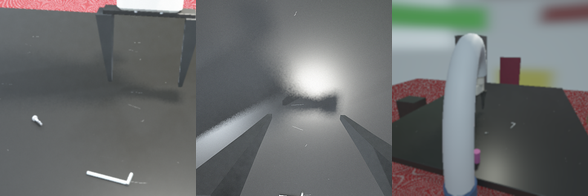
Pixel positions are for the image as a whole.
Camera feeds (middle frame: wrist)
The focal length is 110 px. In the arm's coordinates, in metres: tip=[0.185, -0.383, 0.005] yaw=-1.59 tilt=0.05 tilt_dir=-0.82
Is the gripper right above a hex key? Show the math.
Hex key: pixel (283, 195)
Spot straight below the gripper: (304, 110)
Offset right in the image ≈ -0.039 m
Offset up in the image ≈ -0.194 m
Image right, in the arm's axes = (cos(yaw), sin(yaw)) = (cos(-1.59), sin(-1.59)) = (-0.019, -1.000)
Image up, in the arm's axes = (-sin(yaw), cos(yaw)) = (1.000, -0.019)
Move = offset right × image right + offset up × image up = -0.039 × (-0.019, -1.000) + (-0.194) × (1.000, -0.019) = (-0.193, 0.043) m
New position = tip + move = (0.185, -0.383) + (-0.193, 0.043) = (-0.008, -0.340) m
Length of the move = √((-0.193)² + 0.043²) = 0.198 m
Lined up (within 0.02 m)? 0.198 ≥ 0.02, so no
